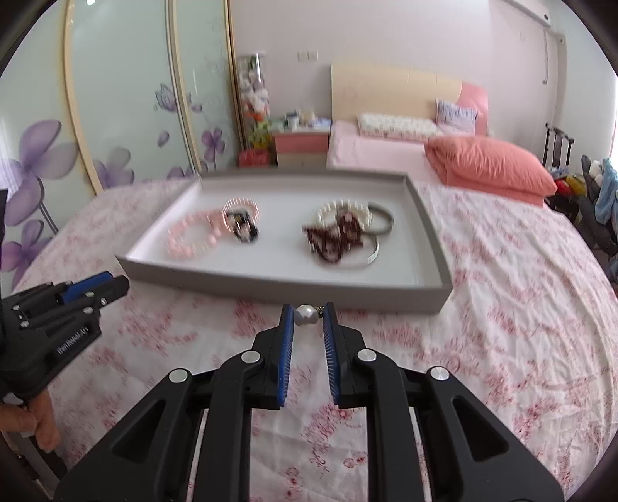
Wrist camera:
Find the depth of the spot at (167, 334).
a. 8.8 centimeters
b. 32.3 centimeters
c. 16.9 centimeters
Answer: c
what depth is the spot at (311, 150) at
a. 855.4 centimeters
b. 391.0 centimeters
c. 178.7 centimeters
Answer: c
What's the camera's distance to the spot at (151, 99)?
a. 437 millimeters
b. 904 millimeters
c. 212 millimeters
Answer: b
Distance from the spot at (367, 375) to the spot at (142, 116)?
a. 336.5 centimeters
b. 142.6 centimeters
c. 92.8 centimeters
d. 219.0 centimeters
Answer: b
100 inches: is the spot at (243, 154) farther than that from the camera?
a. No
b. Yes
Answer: a
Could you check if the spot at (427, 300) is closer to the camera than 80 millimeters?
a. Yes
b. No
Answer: b
